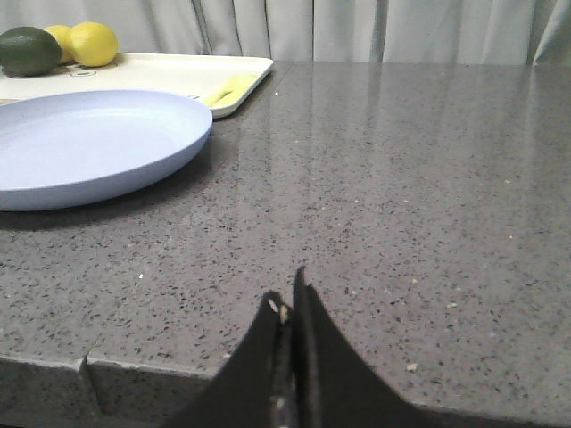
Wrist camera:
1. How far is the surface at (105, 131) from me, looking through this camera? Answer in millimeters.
425 millimeters
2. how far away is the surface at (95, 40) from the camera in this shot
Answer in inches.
25.5 inches
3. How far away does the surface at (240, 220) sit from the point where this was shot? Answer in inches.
11.5 inches
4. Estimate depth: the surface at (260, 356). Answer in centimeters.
8.1 centimeters
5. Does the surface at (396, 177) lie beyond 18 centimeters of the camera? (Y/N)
Y
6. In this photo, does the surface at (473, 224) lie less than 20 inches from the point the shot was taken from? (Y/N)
Y
